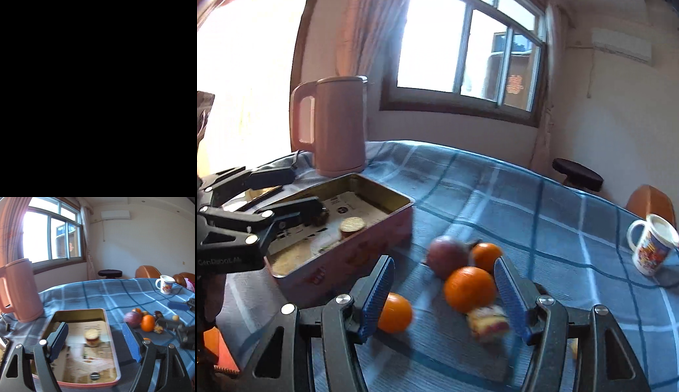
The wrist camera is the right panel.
Tell me the distance from the viewpoint to the purple fruit located at x=446, y=255. (Unit: centimeters) Answer in a sentence. The camera's distance to the purple fruit located at x=446, y=255 comes out to 19.3 centimetres.
At what distance from the camera does the spot at x=398, y=105 appear (centimeters)? Answer in a sentence. Looking through the camera, the spot at x=398, y=105 is about 115.5 centimetres away.
Is the wrapped sweet located at x=488, y=324 in front of the spot at x=554, y=271, as seen from the camera? yep
Which is the closer of the two, the spot at x=328, y=193 or the spot at x=486, y=371? Answer in a sentence. Of the spot at x=328, y=193 and the spot at x=486, y=371, the lower depth value goes to the spot at x=486, y=371.
What is the depth value of the spot at x=558, y=206 (centimeters)? Answer in a sentence. Along the camera's viewing axis, the spot at x=558, y=206 is 35.9 centimetres out.
How far apart are the spot at x=558, y=206 and the wrapped sweet located at x=488, y=324 in real space, point to point (centimeters)? Answer in a sentence. The direct distance between the spot at x=558, y=206 and the wrapped sweet located at x=488, y=324 works out to 31.3 centimetres.
The spot at x=365, y=203 and the spot at x=479, y=98: which one is nearer to the camera? Answer in a sentence. Between the spot at x=365, y=203 and the spot at x=479, y=98, the lens is nearest to the spot at x=365, y=203.
Using depth, how far is the purple fruit located at x=446, y=255 from the spot at x=398, y=105 (centimeters)? Answer in a sentence. The purple fruit located at x=446, y=255 and the spot at x=398, y=105 are 117.4 centimetres apart.
